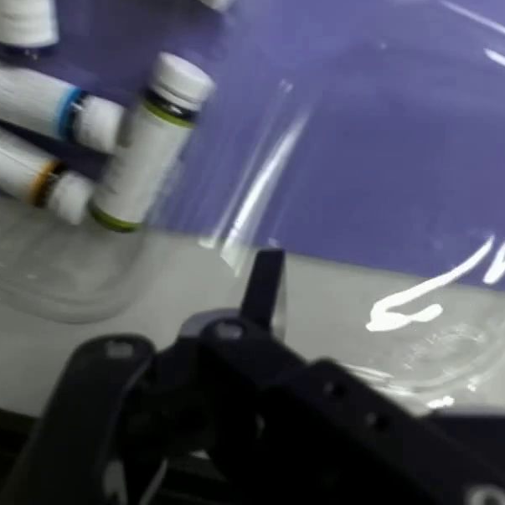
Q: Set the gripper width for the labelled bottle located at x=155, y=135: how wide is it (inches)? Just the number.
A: 1.0
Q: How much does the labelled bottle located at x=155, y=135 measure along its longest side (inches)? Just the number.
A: 3.2
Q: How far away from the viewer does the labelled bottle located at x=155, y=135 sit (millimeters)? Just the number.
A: 255
